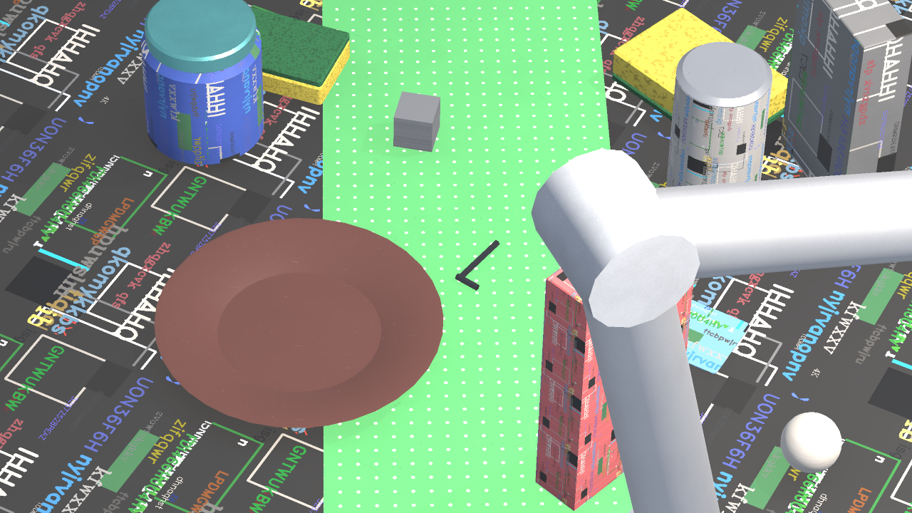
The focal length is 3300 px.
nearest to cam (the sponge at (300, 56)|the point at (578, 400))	The point at (578, 400).
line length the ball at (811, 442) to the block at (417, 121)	1.3 feet.
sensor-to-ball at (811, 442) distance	7.0 feet.
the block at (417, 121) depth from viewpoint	7.7 feet.
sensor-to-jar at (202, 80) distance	7.5 feet.
